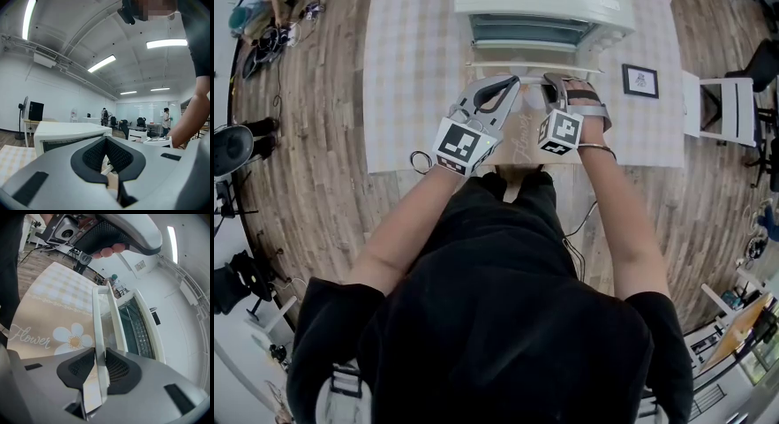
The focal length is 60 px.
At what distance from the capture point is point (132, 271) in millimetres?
2673

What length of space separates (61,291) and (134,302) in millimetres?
365

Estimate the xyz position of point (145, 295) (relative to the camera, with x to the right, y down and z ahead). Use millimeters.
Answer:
(2023, -1146, 2697)

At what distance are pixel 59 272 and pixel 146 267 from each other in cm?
410.9

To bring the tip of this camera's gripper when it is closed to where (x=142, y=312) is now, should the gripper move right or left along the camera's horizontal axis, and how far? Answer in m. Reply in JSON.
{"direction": "right", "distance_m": 0.143}

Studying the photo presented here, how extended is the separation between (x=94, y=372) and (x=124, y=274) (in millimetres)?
3862

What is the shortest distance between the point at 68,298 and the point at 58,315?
0.370 feet

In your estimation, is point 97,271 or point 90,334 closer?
point 90,334

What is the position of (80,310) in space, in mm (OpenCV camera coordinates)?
(-134, -48, 318)

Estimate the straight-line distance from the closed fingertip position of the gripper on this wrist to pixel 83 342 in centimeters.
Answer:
18.6

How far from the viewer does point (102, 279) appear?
2796 millimetres

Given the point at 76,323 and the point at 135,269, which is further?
the point at 135,269

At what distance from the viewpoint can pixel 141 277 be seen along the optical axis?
2.88 m

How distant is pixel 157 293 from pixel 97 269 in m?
3.05

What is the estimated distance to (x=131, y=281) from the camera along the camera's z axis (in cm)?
323.8

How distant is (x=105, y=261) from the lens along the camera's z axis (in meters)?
2.14

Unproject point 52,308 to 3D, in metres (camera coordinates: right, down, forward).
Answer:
(-0.222, -0.042, 0.210)

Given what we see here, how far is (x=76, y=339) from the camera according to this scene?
0.24 meters

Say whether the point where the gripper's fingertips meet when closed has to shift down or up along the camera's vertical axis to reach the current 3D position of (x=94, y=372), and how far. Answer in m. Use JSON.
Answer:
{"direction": "down", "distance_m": 0.199}

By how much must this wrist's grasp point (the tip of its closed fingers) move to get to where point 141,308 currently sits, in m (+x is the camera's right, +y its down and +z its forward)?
(0.142, -0.089, 0.097)

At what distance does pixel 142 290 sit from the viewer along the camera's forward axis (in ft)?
9.22

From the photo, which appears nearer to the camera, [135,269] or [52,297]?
[52,297]

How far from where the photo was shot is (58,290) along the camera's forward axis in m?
0.26

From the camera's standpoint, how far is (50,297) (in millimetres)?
214

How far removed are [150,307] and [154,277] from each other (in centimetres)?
171.0

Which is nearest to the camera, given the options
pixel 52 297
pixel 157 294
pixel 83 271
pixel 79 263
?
pixel 52 297

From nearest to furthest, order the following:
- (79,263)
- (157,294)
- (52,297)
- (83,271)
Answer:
(52,297) → (79,263) → (83,271) → (157,294)
